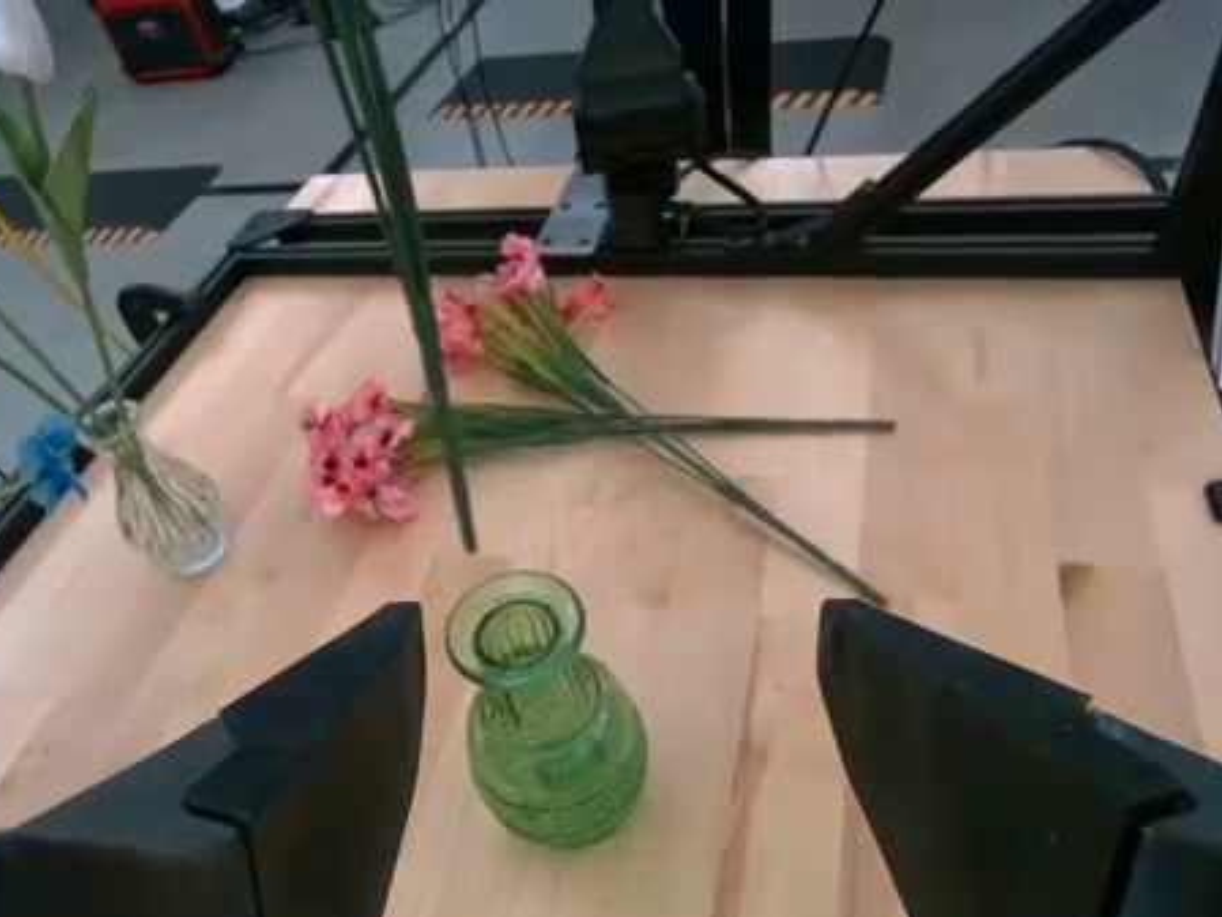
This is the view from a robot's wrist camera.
1. what's the camera-frame offset from the green vase at pixel (556, 722) to the black frame rail at pixel (883, 232) (left/right, up/down, forward/back)?
(a) right: 0.25 m, up: 0.28 m, forward: 0.33 m
(b) right: 0.25 m, down: 0.28 m, forward: 0.33 m
(c) left: 0.25 m, up: 0.28 m, forward: 0.33 m
(d) left: 0.25 m, down: 0.28 m, forward: 0.33 m
a
2. With the gripper camera view in mind, would the green vase be wider than 0.15 m?
(a) Yes
(b) No
b
